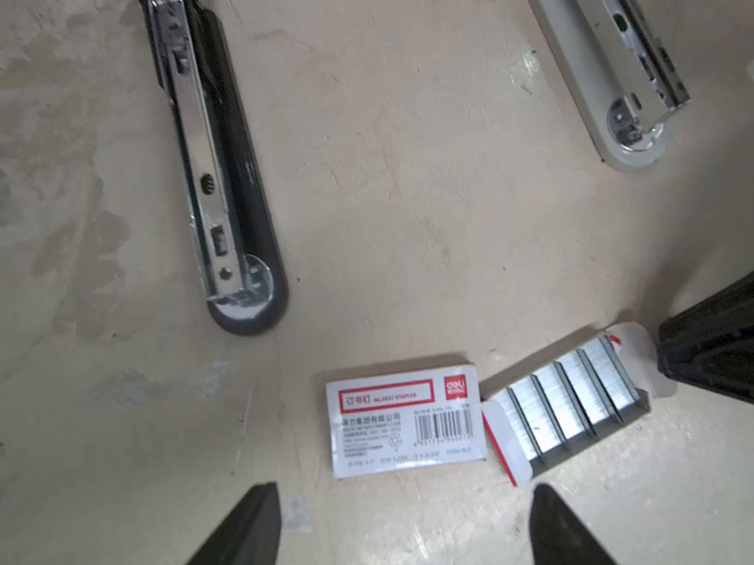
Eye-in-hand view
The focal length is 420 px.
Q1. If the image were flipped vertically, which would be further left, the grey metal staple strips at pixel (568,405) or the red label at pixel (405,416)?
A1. the red label

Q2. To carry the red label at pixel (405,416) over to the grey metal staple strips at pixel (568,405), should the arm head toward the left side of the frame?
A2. no

